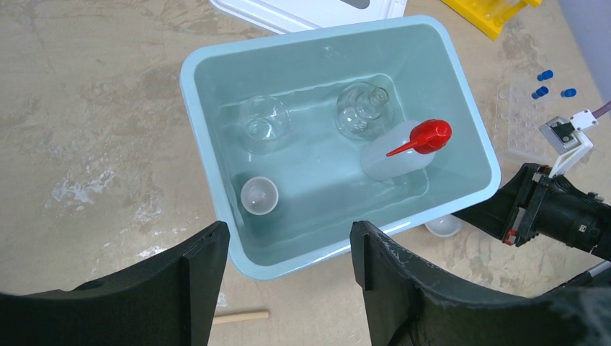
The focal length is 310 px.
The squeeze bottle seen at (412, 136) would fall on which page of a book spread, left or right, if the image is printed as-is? right
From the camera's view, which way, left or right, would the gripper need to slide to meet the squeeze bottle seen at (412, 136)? right
